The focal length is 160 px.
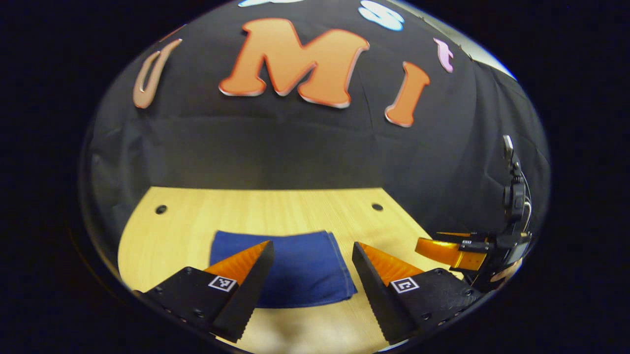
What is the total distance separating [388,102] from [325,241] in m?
0.506

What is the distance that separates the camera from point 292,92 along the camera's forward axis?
0.366 metres

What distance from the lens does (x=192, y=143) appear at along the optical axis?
1.237ft

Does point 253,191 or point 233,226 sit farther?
point 253,191

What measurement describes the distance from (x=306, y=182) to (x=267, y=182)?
0.478 ft

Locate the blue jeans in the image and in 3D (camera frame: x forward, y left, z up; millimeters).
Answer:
[300,268], at (303, 30, -225)

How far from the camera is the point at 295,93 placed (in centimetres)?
37.1

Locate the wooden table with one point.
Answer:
(177, 231)

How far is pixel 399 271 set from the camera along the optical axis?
0.296ft

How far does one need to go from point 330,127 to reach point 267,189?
1.128 ft

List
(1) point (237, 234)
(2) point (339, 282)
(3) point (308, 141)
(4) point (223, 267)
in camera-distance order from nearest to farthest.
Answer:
(4) point (223, 267)
(2) point (339, 282)
(1) point (237, 234)
(3) point (308, 141)

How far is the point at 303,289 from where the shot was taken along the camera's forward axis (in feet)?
0.827

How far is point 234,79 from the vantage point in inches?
11.77

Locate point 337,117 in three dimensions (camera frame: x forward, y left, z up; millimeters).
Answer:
(441, -71, 219)

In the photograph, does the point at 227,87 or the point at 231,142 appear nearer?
the point at 227,87

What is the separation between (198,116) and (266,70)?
0.801ft

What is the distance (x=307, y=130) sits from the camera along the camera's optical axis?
1.526 feet

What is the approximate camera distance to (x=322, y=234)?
409mm

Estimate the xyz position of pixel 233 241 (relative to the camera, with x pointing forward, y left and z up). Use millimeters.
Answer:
(339, 209, -179)
